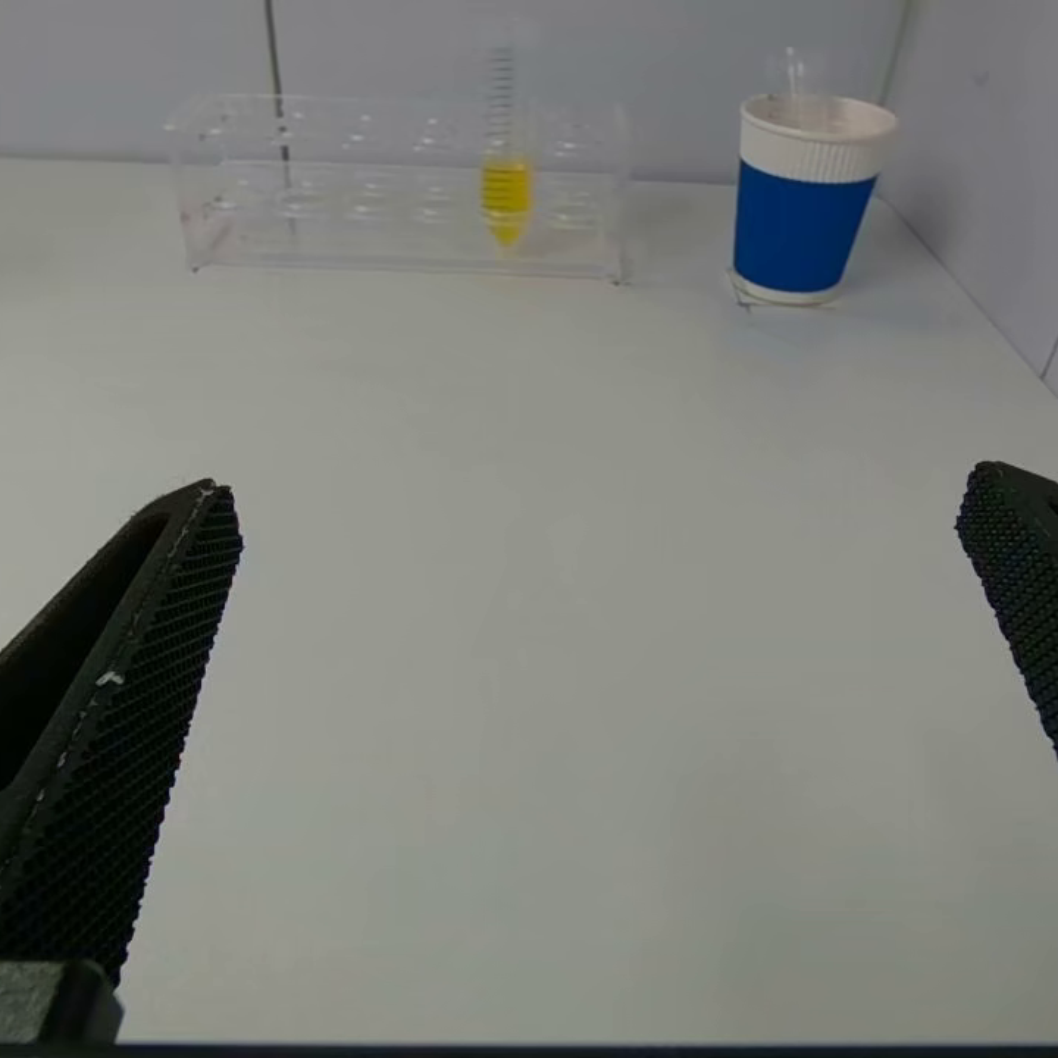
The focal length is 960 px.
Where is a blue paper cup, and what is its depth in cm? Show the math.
Location: (789, 188)
Endpoints: (808, 303), (820, 98)
Span in pixels = √((820 − 808)² + (303 − 98)²) = 205 px
Physical span ≈ 10.8 cm
Distance = focal length × physical span / span in pixels = 960 × 10.8 / 205 = 50.6 cm
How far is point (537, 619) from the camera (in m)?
0.313
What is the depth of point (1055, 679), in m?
0.103
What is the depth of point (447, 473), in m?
0.374
